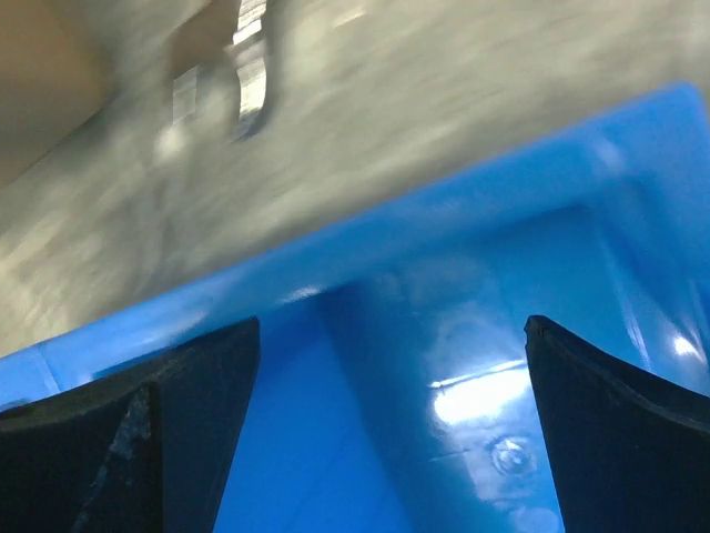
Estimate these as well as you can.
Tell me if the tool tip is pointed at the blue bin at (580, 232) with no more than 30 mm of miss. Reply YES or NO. NO
